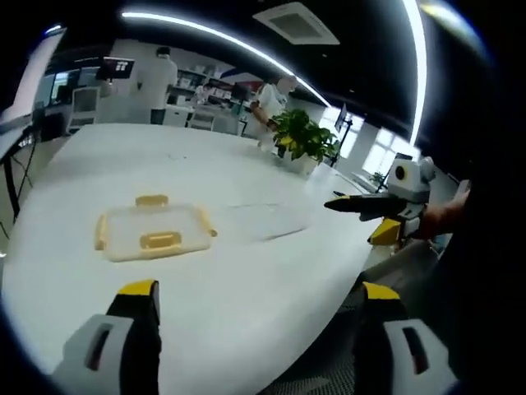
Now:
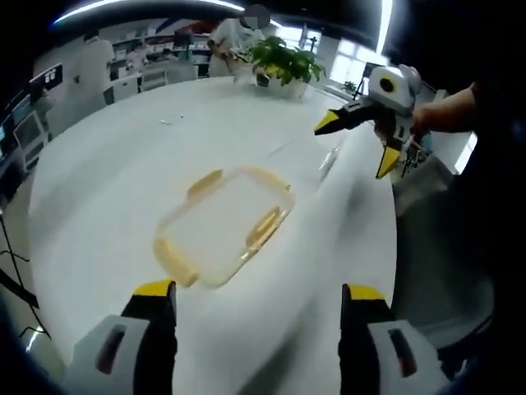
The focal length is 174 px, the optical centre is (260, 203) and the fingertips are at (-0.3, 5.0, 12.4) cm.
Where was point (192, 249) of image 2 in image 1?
[115, 233]
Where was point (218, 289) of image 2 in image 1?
[111, 262]
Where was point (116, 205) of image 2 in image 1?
[98, 187]
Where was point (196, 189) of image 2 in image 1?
[143, 201]
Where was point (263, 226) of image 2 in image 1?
[156, 238]
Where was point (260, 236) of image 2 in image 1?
[155, 247]
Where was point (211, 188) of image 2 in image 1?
[158, 207]
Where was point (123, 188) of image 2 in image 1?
[110, 181]
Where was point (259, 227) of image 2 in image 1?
[152, 237]
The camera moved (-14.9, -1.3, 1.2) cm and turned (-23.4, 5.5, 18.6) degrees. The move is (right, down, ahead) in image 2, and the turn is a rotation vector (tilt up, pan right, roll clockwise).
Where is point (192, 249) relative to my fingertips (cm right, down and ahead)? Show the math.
Same point in image 1: (115, 233)
Lens distortion: too large to triangulate
Depth by eye ≈ 17.9 cm
Right of the camera ≈ -7.6 cm
Down from the camera ≈ 5.1 cm
Offset = (right, down, depth) − fingertips = (-7.6, 5.1, 17.9) − (-0.3, 5.0, 12.4) = (-7.3, 0.1, 5.5) cm
Between the fingers? no
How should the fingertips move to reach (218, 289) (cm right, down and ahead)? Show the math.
Same point in image 1: (111, 262)
Lens distortion: too large to triangulate
Depth by eye ≈ 15.7 cm
Right of the camera ≈ -4.3 cm
Down from the camera ≈ 8.6 cm
Offset = (right, down, depth) − fingertips = (-4.3, 8.6, 15.7) − (-0.3, 5.0, 12.4) = (-4.0, 3.6, 3.3) cm
Between the fingers? no
